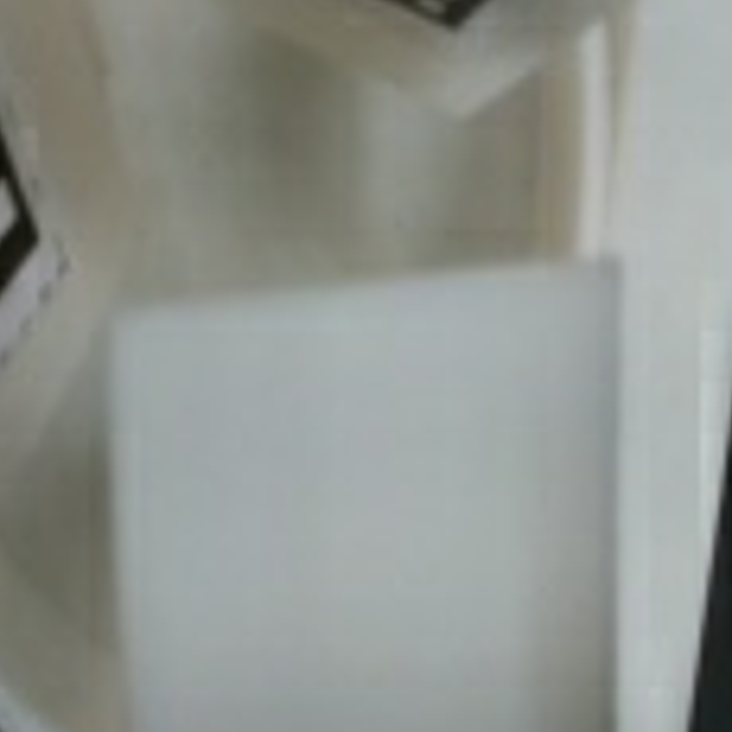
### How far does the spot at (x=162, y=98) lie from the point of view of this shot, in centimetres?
14.9 centimetres

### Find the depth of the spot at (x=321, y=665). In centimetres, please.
7.7 centimetres

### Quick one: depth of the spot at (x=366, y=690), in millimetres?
77 millimetres

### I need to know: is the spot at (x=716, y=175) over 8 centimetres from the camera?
yes

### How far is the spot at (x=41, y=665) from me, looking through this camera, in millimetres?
146 millimetres

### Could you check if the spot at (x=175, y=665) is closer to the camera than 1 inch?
no

